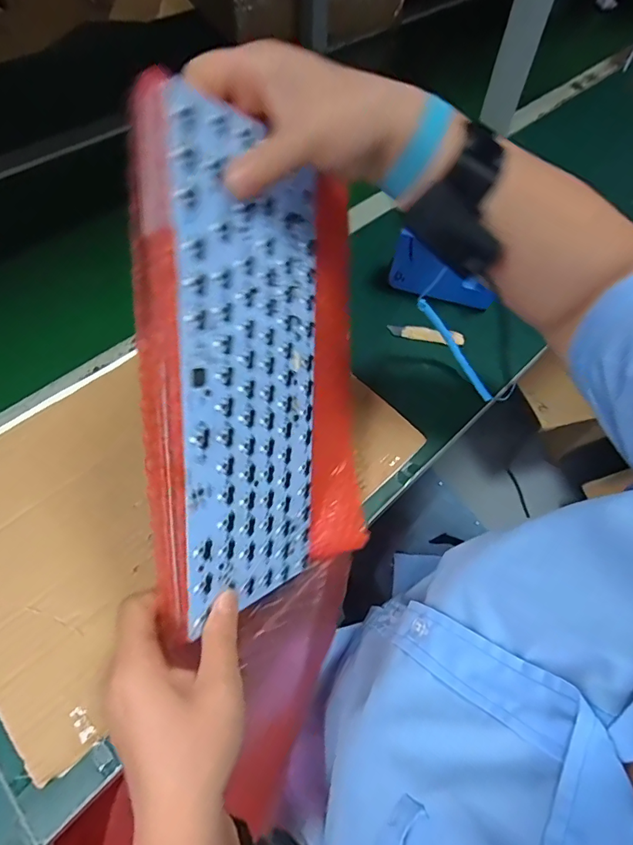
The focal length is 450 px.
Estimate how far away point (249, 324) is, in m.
0.297
